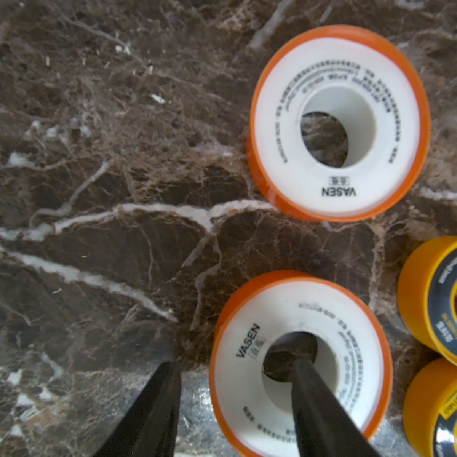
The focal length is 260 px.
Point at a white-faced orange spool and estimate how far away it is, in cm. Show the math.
Location: (340, 72)
Opposite edges: (251, 113), (429, 136)
Size in pixels = sqrt((429 - 251)**2 + (136 - 113)**2) = 179 px
True size ~ 7.2 cm
Depth = focal length * true size / size in pixels = 260 * 7.2 / 179 = 10.5 cm
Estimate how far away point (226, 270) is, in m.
0.12
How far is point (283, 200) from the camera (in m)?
0.10
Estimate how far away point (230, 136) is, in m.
0.12
